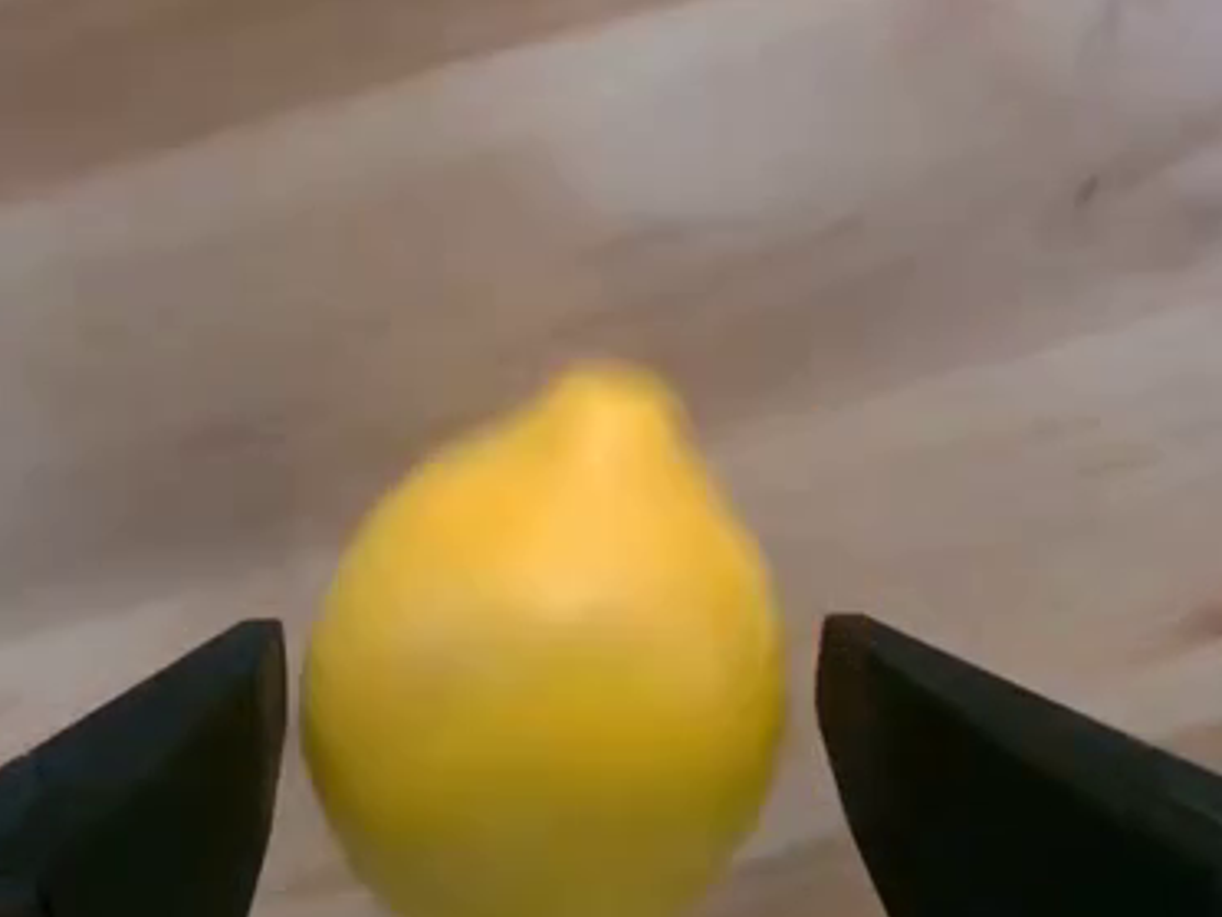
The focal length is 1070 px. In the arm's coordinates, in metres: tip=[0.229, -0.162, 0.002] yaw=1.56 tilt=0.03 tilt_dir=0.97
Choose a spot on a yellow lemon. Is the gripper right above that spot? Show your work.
Yellow lemon: pixel (543, 662)
Spot straight below the gripper: (567, 663)
Gap right in the image ~ -0.004 m
Gap up in the image ~ 0.008 m
Image right, in the arm's axes = (cos(yaw), sin(yaw)) = (cos(1.56), sin(1.56)) = (0.011, 1.000)
Image up, in the arm's axes = (-sin(yaw), cos(yaw)) = (-1.000, 0.011)
Move = gap right * image right + gap up * image up = -0.004 * (0.011, 1.000) + 0.008 * (-1.000, 0.011) = (-0.008, -0.004) m
Target = tip + move = (0.229, -0.162) + (-0.008, -0.004) = (0.221, -0.166) m
Length of the move = sqrt((-0.008)**2 + (-0.004)**2) = 0.009 m
Lined up (within 0.02 m)? 0.009 < 0.02, so yes
